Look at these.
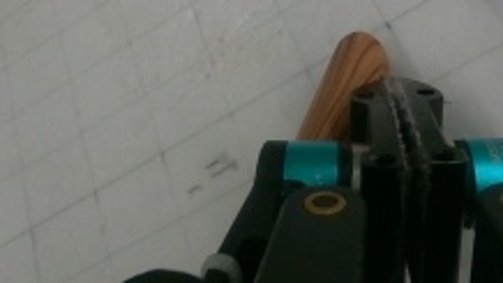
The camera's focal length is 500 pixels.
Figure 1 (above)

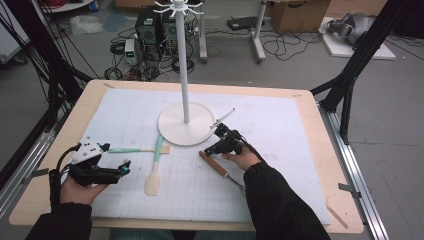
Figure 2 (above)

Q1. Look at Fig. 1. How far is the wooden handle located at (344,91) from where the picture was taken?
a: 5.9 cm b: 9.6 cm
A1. b

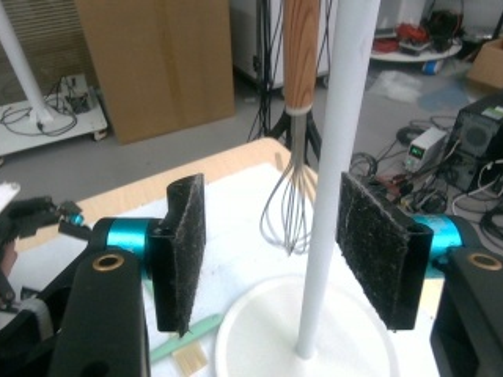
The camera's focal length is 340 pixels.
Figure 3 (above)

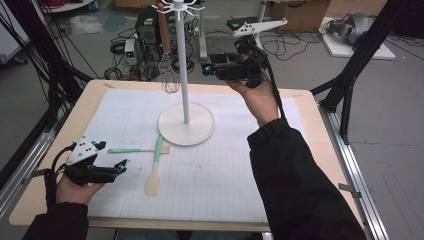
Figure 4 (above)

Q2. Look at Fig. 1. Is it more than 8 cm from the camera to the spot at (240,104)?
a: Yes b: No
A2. a

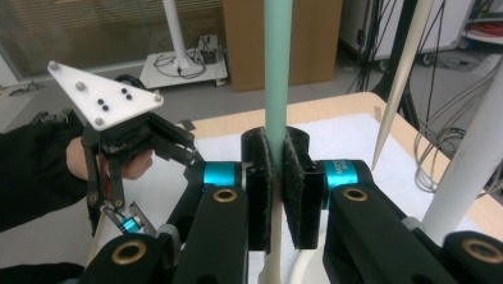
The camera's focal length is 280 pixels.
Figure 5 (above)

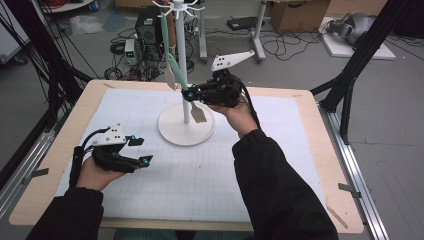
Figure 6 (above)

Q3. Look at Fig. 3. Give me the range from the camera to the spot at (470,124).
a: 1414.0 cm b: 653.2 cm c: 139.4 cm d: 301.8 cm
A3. c

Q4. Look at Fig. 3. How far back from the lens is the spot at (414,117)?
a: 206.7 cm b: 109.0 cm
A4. a

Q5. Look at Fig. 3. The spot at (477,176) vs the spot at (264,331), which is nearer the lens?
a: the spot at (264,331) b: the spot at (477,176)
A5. a

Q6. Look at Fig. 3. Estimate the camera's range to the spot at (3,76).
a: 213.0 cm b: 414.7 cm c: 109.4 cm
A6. a

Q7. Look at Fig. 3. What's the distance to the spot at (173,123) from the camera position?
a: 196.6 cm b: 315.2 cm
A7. a

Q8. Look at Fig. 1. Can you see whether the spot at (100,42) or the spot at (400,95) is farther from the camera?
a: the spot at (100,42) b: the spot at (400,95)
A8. a

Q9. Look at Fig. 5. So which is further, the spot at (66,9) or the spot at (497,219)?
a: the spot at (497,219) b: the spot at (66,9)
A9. b

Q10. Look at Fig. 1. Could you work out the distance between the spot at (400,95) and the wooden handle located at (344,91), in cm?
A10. 1.2 cm

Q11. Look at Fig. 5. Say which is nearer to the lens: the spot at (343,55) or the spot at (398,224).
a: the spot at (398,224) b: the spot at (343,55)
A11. a

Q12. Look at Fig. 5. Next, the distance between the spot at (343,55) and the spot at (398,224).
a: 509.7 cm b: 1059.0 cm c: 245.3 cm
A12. c

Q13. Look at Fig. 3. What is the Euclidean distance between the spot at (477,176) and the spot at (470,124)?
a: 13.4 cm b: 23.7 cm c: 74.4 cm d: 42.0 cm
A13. b

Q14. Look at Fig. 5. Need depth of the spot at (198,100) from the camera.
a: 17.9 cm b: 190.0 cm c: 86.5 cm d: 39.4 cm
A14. b

